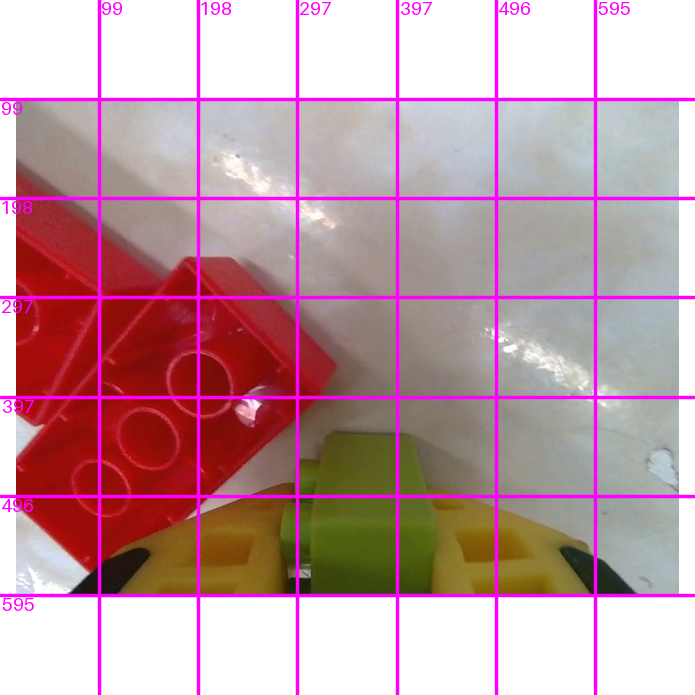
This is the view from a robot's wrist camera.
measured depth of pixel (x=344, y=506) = 0.065m
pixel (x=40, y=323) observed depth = 0.073m
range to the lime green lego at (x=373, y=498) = 0.067m
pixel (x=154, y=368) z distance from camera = 0.081m
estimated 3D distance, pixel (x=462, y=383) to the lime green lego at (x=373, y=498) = 0.033m
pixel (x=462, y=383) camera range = 0.087m
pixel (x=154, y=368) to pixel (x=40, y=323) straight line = 0.021m
